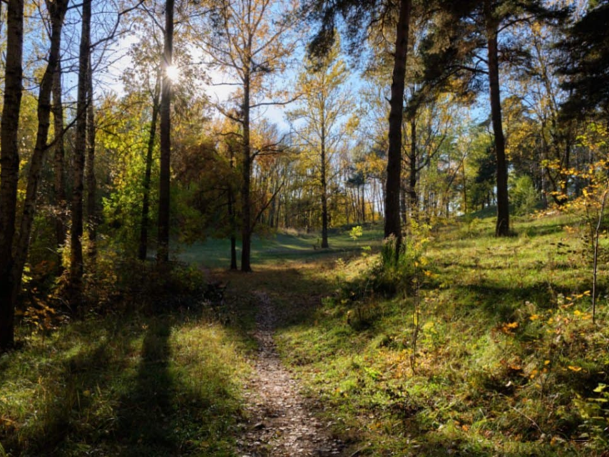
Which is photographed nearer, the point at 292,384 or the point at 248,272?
the point at 292,384

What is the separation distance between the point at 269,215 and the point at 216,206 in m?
35.7

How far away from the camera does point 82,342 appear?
628 centimetres

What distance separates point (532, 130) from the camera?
26853 mm

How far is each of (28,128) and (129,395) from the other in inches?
724

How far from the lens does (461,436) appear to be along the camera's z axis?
11.6 feet

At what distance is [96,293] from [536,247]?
10.7m

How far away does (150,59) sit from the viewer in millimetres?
14422

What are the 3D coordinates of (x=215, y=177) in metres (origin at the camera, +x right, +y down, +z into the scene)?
(-4.78, -2.74, 18.81)

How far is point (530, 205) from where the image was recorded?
20.6 metres

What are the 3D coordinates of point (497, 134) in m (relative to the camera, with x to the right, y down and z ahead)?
(6.85, -3.34, 12.79)

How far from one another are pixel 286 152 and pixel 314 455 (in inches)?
589

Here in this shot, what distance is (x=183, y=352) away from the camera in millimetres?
6023

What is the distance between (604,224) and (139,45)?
16.4 m

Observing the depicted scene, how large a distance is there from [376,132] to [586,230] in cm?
1778

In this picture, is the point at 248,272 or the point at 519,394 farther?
the point at 248,272

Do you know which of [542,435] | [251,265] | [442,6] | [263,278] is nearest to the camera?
[542,435]

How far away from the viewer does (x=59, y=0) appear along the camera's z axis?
17.9 ft

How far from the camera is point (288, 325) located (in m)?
8.84

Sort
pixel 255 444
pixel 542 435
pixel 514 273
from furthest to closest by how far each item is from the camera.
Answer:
pixel 514 273
pixel 255 444
pixel 542 435

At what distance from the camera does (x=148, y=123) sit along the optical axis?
17.2 metres

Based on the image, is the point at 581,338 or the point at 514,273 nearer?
the point at 581,338

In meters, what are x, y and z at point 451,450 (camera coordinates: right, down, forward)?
(1.36, 2.06, 3.32)
